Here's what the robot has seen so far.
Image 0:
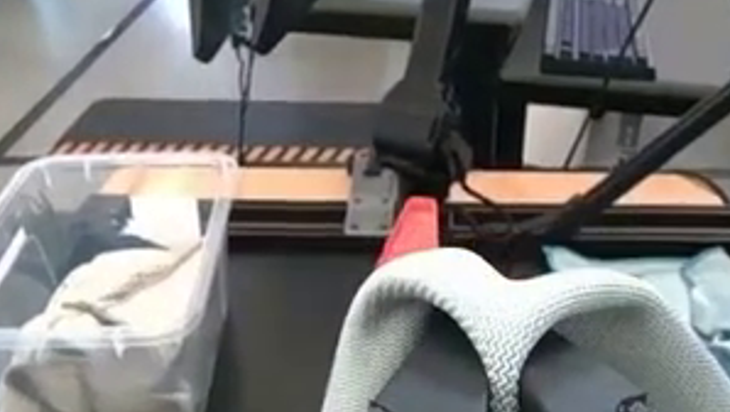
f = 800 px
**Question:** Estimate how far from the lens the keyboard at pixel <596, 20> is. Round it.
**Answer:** 118 centimetres.

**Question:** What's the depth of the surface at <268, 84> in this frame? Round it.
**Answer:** 340 centimetres.

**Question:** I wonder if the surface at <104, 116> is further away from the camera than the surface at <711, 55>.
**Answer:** Yes.

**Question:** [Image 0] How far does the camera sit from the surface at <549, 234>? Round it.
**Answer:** 83 centimetres.

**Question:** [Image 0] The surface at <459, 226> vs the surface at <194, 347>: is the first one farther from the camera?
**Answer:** Yes.

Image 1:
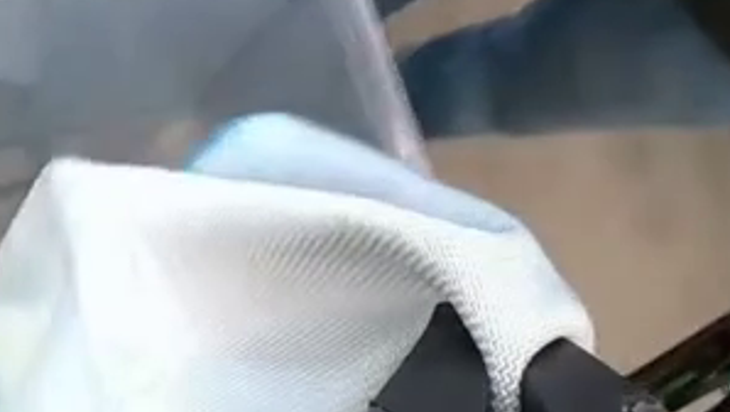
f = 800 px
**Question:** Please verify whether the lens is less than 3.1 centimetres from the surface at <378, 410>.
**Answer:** No.

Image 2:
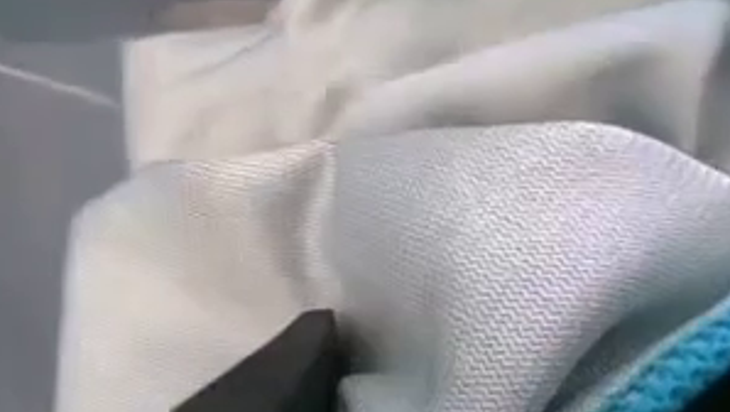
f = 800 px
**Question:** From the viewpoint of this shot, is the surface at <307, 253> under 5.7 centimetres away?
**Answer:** No.

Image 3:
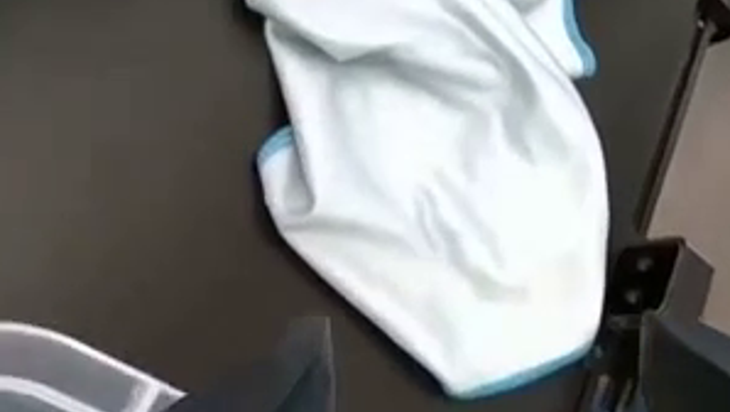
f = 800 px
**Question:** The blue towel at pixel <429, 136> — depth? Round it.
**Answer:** 36 centimetres.

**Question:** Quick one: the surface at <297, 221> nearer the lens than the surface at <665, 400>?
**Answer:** No.

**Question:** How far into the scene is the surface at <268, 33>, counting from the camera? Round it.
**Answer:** 35 centimetres.

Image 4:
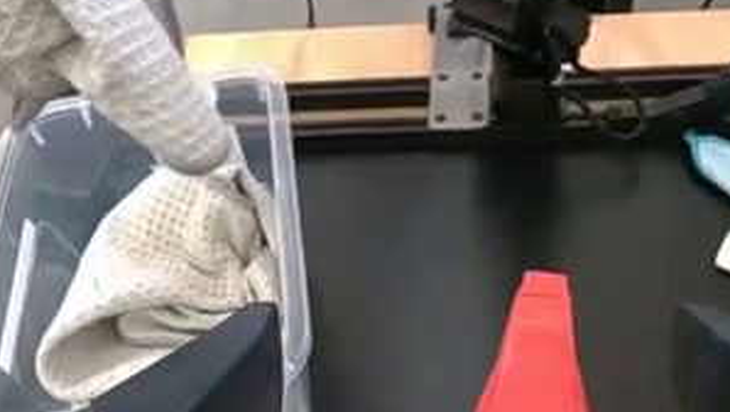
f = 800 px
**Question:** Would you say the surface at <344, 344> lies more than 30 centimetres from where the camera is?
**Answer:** Yes.

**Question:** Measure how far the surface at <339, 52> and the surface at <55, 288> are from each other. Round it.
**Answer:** 36 centimetres.

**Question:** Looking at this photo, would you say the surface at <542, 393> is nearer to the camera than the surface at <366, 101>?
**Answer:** Yes.

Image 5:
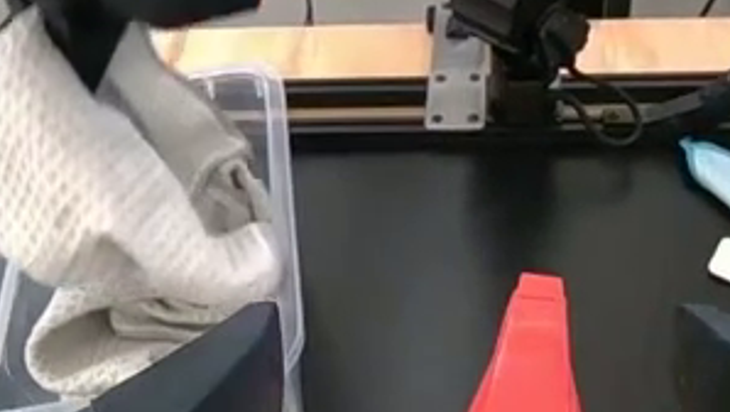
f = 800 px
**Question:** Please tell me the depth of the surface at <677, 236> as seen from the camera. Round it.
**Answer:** 58 centimetres.

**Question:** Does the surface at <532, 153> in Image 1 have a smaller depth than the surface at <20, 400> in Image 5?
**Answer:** No.

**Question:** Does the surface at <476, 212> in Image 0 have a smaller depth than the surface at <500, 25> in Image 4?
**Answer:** No.

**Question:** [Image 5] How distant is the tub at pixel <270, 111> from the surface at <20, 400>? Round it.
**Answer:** 23 centimetres.

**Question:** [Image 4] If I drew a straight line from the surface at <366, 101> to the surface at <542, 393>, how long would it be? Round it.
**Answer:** 52 centimetres.

